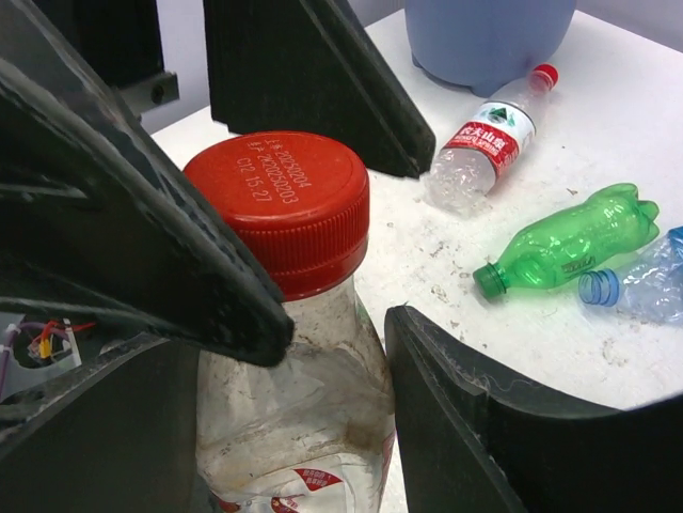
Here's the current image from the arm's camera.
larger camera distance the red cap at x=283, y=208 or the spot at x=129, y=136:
the red cap at x=283, y=208
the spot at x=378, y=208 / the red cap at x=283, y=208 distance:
458 mm
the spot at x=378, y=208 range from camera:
533 mm
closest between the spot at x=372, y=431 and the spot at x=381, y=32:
the spot at x=372, y=431
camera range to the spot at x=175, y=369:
97 mm
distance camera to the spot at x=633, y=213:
412 mm
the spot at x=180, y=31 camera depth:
643 mm
